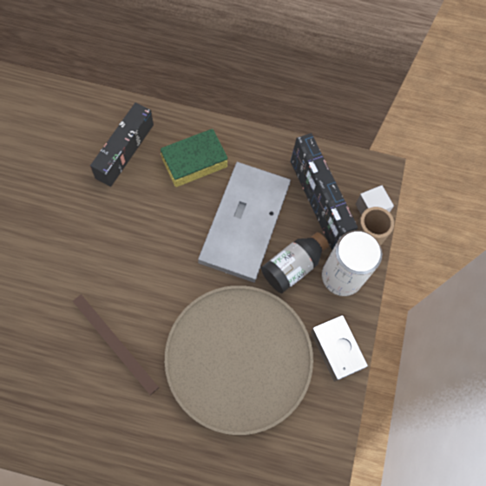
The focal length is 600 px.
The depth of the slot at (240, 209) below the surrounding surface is 1.0 centimeters.
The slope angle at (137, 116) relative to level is 0°.
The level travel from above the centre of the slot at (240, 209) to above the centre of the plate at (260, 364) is 23.6 centimeters.
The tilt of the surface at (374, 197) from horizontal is 0°.
